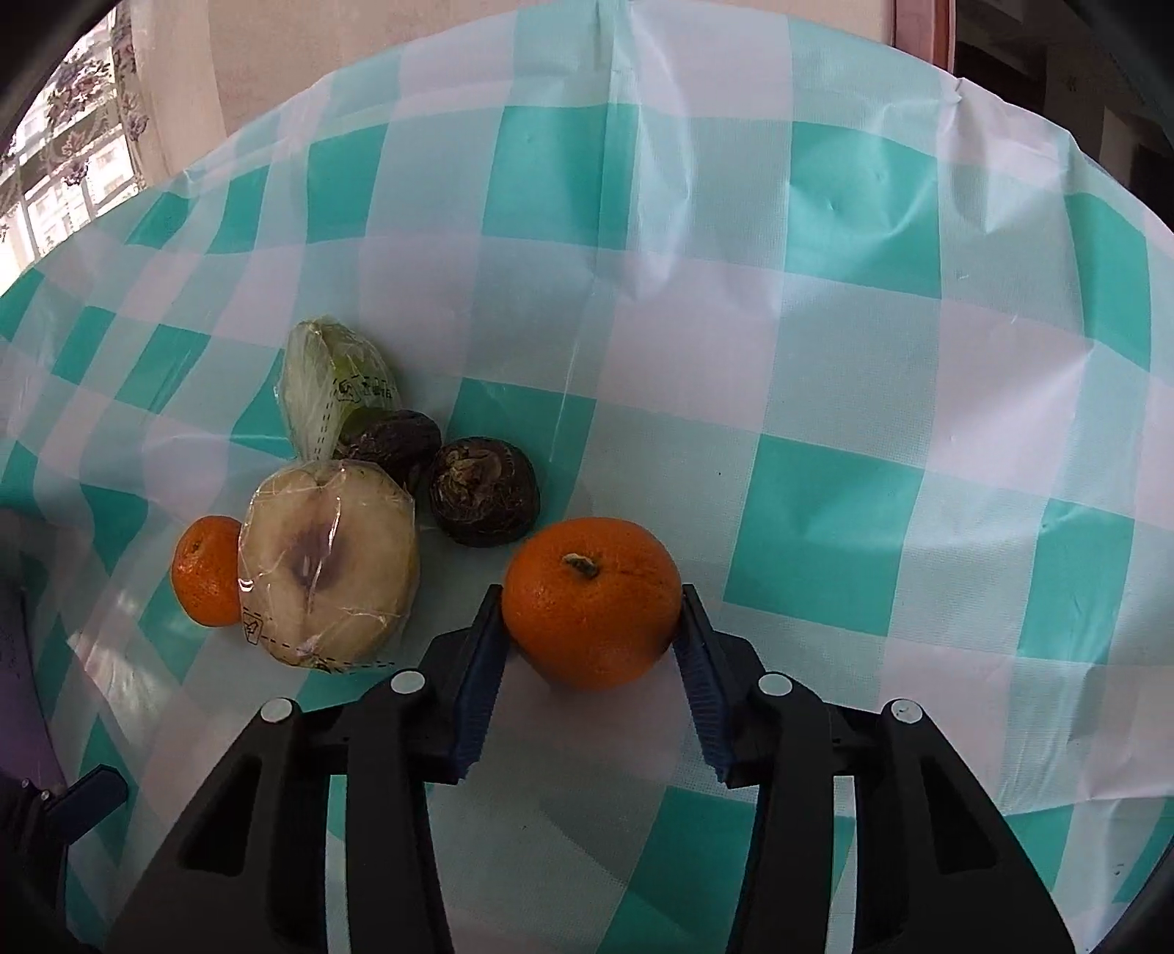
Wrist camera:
What width must the gripper clear to close on the dark round fruit at (x=483, y=488)?
=> 3.5 cm
Give me the width of the orange at (x=593, y=588), please.
=> 4.2 cm
i need the depth for the dark round fruit at (x=483, y=488)
=> 13.5 cm
